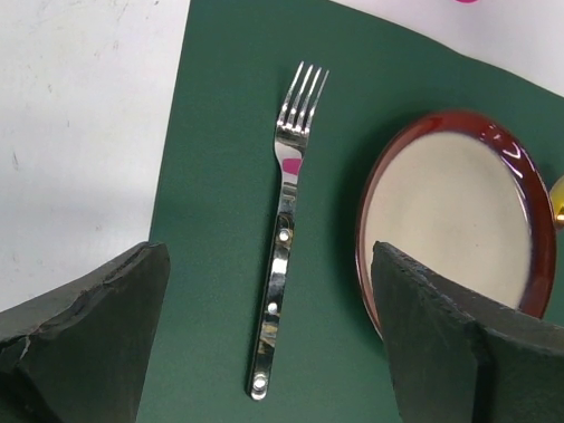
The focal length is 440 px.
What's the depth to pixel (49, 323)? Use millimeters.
It's roughly 77 millimeters from the lens.
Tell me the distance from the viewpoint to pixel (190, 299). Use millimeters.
Depth: 262 millimeters.
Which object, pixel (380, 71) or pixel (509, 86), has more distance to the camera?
Looks like pixel (509, 86).
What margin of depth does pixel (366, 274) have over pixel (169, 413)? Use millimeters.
40 millimeters, approximately.
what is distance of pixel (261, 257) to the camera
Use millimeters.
Depth: 282 millimeters.
